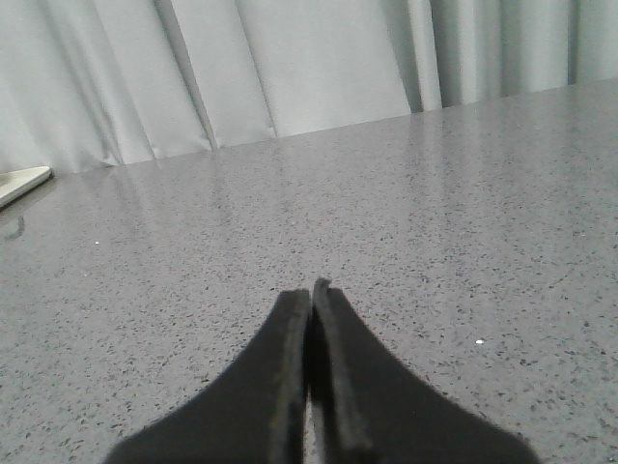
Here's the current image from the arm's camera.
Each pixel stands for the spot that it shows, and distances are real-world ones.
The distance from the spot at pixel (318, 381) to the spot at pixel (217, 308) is 20.9 centimeters.
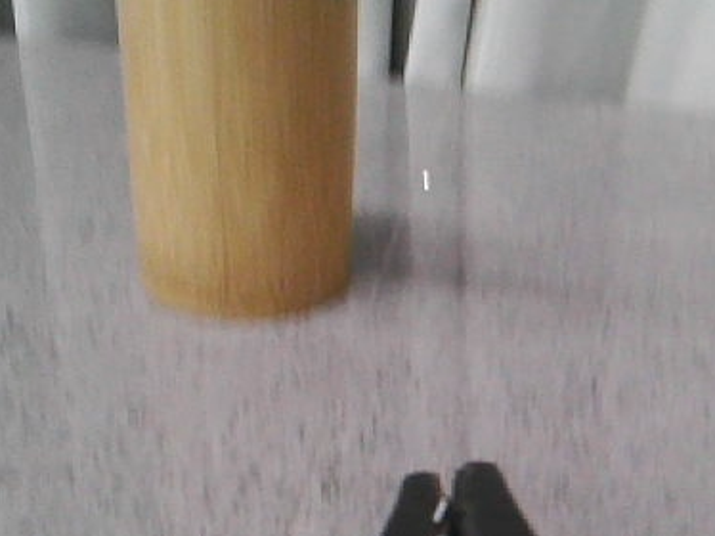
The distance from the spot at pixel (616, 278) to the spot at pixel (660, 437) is 11.6 centimeters.
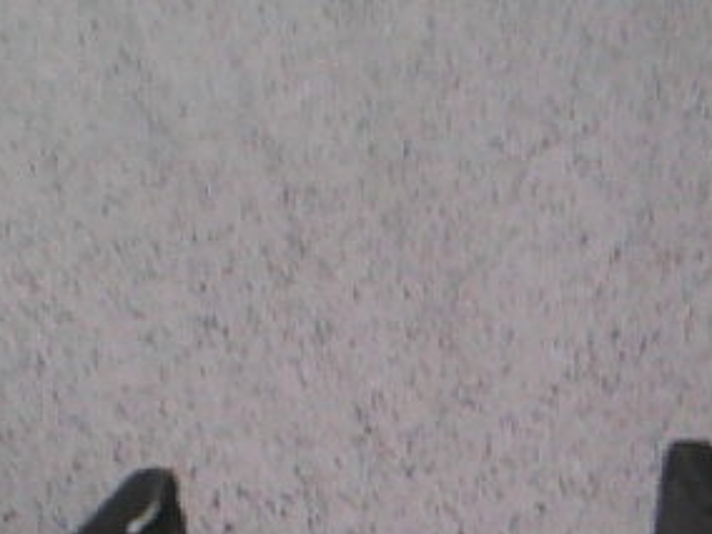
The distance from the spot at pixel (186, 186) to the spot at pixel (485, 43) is 13.2 centimeters.
